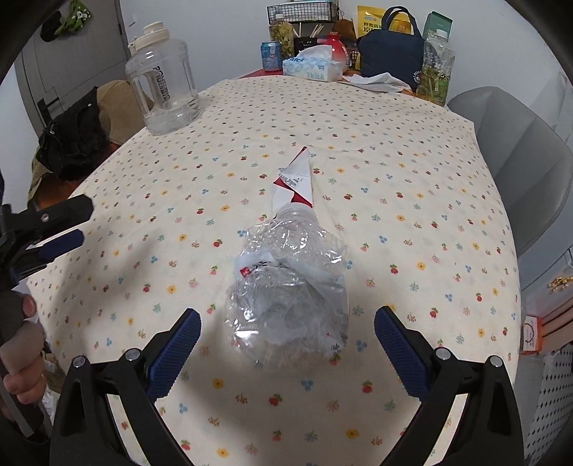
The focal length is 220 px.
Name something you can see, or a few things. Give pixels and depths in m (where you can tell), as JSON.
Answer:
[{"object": "tissue box", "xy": [312, 68], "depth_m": 0.407}, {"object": "grey chair", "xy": [519, 154]}, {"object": "flowered tablecloth", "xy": [412, 186], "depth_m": 0.202}, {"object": "crushed clear plastic bottle", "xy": [290, 290]}, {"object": "big clear water jug", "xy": [163, 81]}, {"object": "navy bag", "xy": [392, 48]}]

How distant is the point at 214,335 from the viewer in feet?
0.44

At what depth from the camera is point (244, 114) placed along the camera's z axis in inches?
12.76

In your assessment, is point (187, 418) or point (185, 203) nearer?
point (187, 418)

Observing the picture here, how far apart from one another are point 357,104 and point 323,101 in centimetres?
6.5

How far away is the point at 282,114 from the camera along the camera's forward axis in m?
0.31

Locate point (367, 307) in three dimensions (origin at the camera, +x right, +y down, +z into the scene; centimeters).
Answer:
(5.4, 4.2, 13.8)

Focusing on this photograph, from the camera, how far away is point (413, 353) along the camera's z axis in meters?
0.07

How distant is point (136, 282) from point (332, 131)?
29.1cm

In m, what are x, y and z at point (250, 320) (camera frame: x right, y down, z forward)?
(-0.021, 0.044, 0.125)

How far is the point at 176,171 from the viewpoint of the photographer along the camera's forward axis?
9.47 inches

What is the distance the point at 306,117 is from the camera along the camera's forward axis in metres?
0.30

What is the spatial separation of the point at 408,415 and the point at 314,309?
0.10 metres

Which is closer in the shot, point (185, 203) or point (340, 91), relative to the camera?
point (185, 203)

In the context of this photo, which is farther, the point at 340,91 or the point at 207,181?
the point at 340,91

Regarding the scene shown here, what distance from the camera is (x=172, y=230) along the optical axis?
18.7cm

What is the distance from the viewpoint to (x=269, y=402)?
108mm
